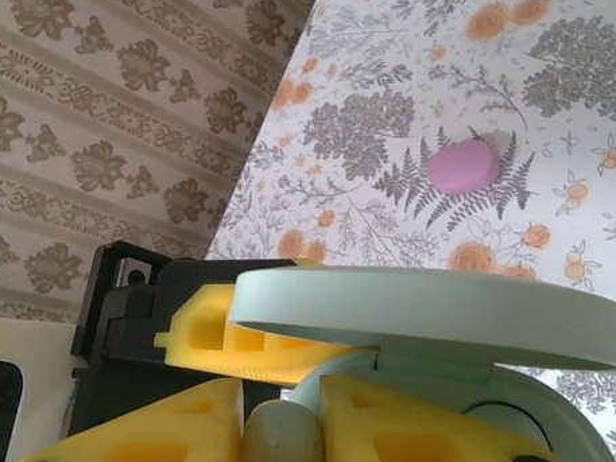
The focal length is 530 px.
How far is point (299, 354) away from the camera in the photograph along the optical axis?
11.3 centimetres

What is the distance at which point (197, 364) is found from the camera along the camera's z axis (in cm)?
12.2

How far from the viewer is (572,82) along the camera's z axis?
43.4 centimetres

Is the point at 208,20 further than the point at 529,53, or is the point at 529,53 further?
the point at 208,20

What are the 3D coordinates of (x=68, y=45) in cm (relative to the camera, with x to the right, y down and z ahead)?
(-28.2, -21.8, 58.8)

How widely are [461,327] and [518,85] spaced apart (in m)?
0.457

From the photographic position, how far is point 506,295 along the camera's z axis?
6.4 cm

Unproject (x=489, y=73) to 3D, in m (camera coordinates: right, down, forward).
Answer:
(0.168, -0.146, 0.488)

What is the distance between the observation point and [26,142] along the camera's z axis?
59.0 centimetres

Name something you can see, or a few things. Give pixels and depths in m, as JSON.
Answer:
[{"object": "earbud", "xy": [282, 457], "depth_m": 0.085}, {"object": "case lid", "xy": [426, 315], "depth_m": 0.065}]

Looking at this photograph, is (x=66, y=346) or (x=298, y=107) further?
(x=298, y=107)

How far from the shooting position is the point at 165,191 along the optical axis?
72.3 centimetres

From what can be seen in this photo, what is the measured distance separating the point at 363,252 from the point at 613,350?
18.19 inches

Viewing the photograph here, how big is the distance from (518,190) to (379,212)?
136 millimetres

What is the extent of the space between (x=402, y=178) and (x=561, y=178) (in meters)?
0.148

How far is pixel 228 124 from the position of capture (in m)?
0.756

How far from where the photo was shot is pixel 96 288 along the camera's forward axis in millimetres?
152

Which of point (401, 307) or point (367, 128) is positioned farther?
point (367, 128)
